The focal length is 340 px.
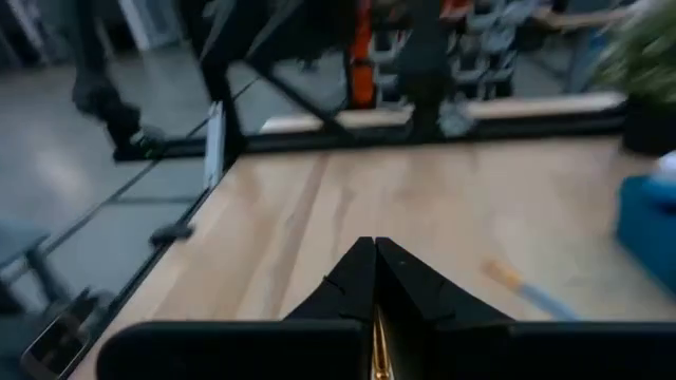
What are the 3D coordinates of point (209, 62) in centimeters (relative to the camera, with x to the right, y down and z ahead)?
(-8.4, -8.4, 22.0)

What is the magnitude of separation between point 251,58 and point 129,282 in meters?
0.34

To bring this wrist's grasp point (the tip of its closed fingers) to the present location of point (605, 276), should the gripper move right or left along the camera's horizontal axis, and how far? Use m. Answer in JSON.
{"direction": "right", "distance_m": 0.249}

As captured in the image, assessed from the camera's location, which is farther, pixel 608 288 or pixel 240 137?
pixel 240 137

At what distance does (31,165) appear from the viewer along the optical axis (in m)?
3.02

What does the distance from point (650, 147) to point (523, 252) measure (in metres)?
0.29

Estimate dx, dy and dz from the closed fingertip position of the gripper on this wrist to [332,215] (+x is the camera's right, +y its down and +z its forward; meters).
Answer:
(-0.021, 0.014, 0.361)

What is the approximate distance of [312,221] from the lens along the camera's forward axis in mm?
466

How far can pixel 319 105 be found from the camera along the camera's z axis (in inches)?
23.74

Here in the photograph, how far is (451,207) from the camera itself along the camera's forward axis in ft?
1.48

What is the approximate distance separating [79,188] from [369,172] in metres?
2.79

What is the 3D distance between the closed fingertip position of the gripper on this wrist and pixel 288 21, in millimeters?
164

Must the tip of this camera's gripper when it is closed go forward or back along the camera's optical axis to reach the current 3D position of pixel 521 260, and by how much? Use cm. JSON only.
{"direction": "forward", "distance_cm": 25.1}

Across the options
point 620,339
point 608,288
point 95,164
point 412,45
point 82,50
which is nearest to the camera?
point 620,339

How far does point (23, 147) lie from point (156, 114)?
1382mm

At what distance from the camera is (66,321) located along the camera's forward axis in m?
0.31

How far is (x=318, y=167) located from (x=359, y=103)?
6.884 ft

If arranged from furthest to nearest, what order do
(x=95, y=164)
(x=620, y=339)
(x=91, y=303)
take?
(x=95, y=164) > (x=91, y=303) > (x=620, y=339)

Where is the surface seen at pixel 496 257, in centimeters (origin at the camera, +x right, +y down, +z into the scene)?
(17.1, 7.0, 36.9)

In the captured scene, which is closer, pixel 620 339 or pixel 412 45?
pixel 620 339

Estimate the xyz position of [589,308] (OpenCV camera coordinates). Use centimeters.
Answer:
(22.5, 10.5, 30.4)

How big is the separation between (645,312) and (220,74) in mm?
635

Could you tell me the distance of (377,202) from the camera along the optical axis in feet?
1.58

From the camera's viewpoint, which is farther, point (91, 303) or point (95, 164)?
point (95, 164)

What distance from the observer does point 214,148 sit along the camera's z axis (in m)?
0.60

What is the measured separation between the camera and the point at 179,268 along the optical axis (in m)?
0.42

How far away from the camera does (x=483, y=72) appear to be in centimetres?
200.1
